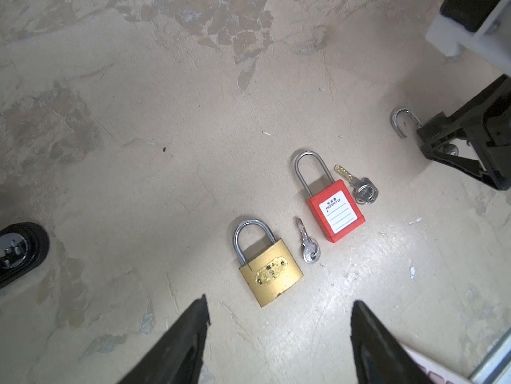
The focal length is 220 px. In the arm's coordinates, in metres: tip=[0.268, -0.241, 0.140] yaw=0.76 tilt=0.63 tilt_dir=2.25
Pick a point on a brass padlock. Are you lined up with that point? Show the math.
Brass padlock: at (271, 274)
Where the gripper would land, going straight down: (270, 268)
Gap right in the picture: about 0.002 m
Gap up in the picture: about -0.005 m
Picture right, in the arm's axes = (cos(yaw), sin(yaw)) = (cos(0.76), sin(0.76)) = (0.725, 0.689)
Picture up, in the arm's axes = (-sin(yaw), cos(yaw)) = (-0.689, 0.725)
Move = gap right * picture right + gap up * picture up = 0.002 * (0.725, 0.689) + (-0.005) * (-0.689, 0.725) = (0.005, -0.002) m
New position = tip + move = (0.268, -0.241) + (0.005, -0.002) = (0.273, -0.243) m
Length of the move = sqrt(0.005^2 + (-0.002)^2) = 0.005 m
Lined up (within 0.02 m)? 0.005 < 0.02, so yes
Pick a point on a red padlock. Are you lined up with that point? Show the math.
Red padlock: at (338, 213)
Where the gripper would land, going straight down: (270, 268)
Gap right in the picture: about 0.066 m
Gap up in the picture: about 0.046 m
Picture right, in the arm's axes = (cos(yaw), sin(yaw)) = (cos(0.76), sin(0.76)) = (0.725, 0.689)
Picture up, in the arm's axes = (-sin(yaw), cos(yaw)) = (-0.689, 0.725)
Move = gap right * picture right + gap up * picture up = 0.066 * (0.725, 0.689) + 0.046 * (-0.689, 0.725) = (0.016, 0.079) m
New position = tip + move = (0.268, -0.241) + (0.016, 0.079) = (0.284, -0.162) m
Length of the move = sqrt(0.016^2 + 0.079^2) = 0.081 m
Lined up (within 0.02 m)? 0.081 >= 0.02, so no
